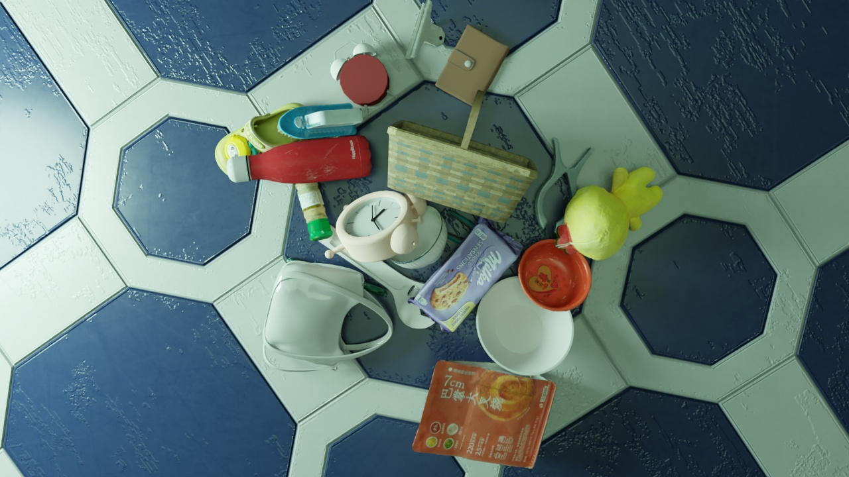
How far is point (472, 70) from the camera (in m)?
1.06
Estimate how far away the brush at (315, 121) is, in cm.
103.2
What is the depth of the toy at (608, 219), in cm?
103.8
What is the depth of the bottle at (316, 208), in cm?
108.0
